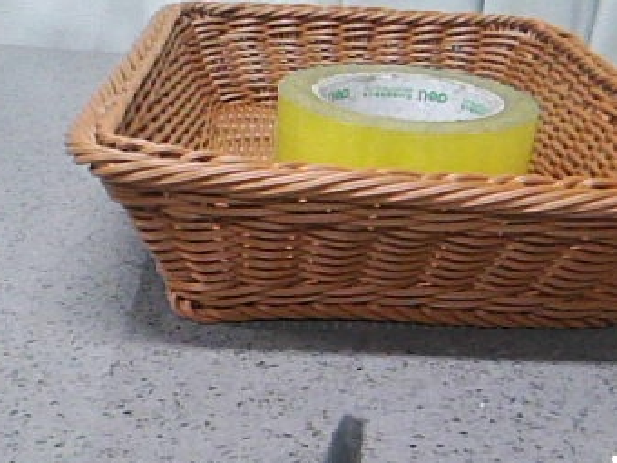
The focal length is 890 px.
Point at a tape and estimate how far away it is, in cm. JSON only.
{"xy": [414, 128], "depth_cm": 33.2}
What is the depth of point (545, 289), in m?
0.310
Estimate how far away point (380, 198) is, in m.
0.267
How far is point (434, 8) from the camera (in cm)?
72.9
